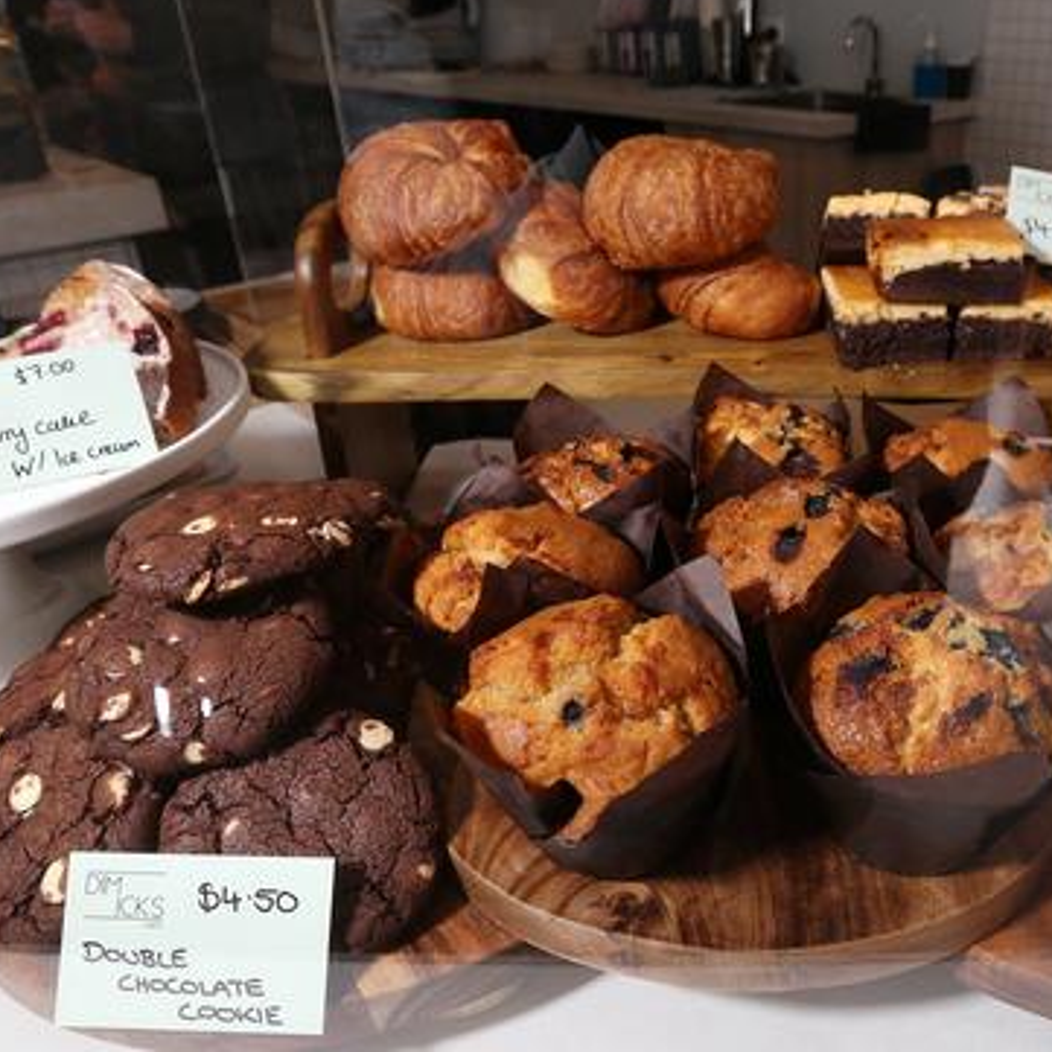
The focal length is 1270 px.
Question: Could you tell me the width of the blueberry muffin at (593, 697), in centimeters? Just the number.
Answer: 9.1

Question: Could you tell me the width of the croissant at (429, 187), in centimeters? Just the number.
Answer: 8.8

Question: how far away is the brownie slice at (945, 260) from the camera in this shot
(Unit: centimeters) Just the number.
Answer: 56.6

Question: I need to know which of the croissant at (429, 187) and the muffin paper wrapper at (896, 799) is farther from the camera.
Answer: croissant

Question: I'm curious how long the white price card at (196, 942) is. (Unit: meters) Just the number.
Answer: 0.080

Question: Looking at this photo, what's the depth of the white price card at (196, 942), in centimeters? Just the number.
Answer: 39.5

